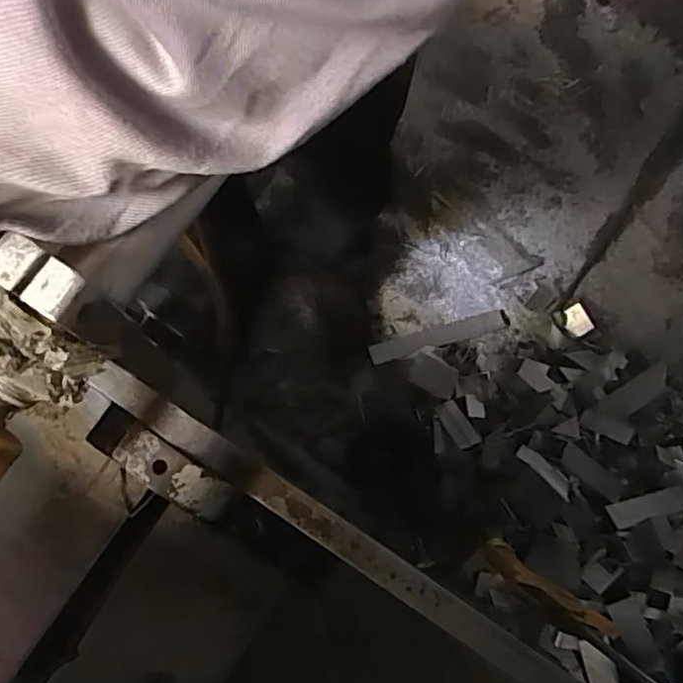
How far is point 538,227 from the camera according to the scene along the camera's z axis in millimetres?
1261

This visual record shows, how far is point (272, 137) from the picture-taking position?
224 millimetres

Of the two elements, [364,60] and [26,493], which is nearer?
[364,60]

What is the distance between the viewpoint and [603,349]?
116.2 centimetres

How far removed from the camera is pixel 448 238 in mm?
1261

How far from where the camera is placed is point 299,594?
1.118 ft

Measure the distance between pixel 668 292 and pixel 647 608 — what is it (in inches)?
23.78

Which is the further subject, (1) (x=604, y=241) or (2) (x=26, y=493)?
(1) (x=604, y=241)

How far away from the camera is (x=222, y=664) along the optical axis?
1.088 feet

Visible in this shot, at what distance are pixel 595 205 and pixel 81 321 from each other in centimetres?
120.8

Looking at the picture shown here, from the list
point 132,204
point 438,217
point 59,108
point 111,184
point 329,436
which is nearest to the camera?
point 59,108

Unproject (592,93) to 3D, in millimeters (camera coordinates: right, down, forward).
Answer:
(505, -497, 1316)

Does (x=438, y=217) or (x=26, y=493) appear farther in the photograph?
(x=438, y=217)

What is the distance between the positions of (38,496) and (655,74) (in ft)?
4.72

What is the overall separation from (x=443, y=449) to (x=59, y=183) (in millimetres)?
881

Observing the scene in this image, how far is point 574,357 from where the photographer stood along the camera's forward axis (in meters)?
1.16

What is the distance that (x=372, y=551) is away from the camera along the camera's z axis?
0.32m

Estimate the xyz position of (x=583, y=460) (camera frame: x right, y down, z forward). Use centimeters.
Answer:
(37.8, 18.8, 98.1)

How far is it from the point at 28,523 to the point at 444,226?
3.491 ft

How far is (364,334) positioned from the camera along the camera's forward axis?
3.940 ft

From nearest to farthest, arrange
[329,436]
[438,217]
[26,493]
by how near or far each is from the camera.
1. [26,493]
2. [329,436]
3. [438,217]

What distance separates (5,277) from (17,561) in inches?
6.54

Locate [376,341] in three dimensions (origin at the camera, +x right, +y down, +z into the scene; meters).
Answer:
(0.067, 0.001, 1.209)
